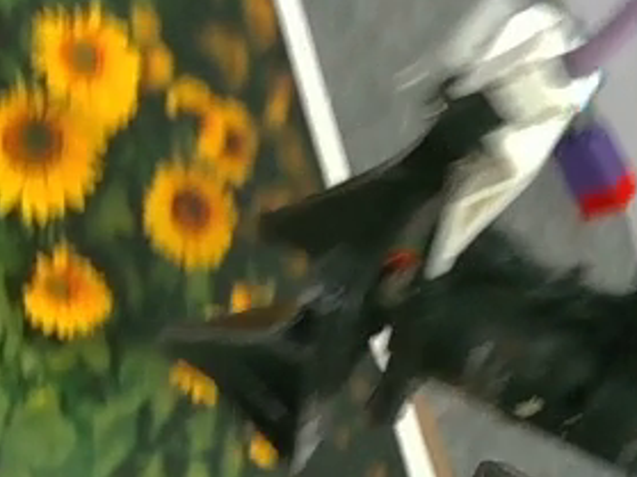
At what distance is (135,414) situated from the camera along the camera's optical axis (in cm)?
47.2

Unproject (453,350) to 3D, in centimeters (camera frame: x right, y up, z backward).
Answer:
(4.4, -3.8, -33.8)

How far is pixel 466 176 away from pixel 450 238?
0.077ft

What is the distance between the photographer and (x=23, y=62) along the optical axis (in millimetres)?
473

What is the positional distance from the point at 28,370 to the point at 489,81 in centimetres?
25.5

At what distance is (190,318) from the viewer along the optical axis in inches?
19.94

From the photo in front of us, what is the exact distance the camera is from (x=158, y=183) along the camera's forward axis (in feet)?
1.675

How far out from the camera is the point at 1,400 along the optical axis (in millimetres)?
427

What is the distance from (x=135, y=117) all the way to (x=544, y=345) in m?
0.264

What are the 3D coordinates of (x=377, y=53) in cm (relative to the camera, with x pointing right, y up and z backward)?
(3.4, 11.4, -64.8)

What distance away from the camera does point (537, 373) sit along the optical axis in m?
0.332

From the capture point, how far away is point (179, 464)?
18.97 inches

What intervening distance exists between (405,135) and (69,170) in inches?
9.73

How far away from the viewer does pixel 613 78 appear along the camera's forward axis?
0.833 m

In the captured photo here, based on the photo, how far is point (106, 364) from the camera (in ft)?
1.533

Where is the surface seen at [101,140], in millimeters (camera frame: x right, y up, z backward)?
(-109, 49, -493)
